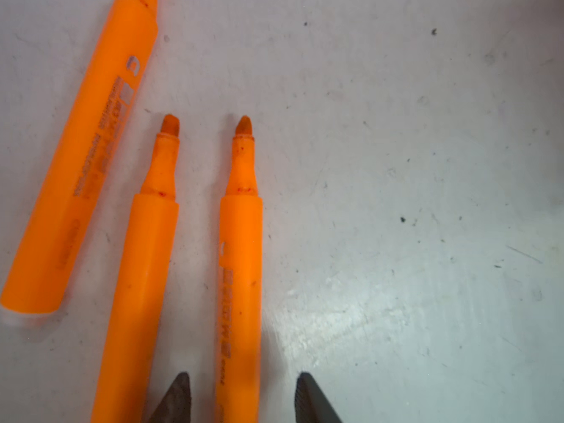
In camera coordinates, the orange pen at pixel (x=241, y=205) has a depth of 9.2 centimetres.
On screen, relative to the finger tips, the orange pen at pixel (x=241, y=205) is higher.
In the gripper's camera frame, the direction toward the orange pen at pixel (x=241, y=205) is up.
